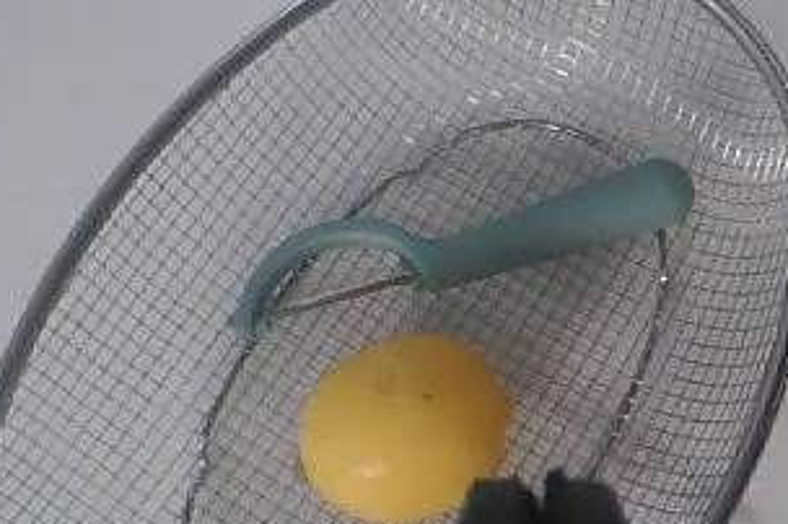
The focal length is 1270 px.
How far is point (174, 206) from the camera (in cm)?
42.5
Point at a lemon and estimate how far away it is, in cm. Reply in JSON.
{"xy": [408, 418], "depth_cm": 36.9}
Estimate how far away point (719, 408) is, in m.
0.406
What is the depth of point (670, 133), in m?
0.447
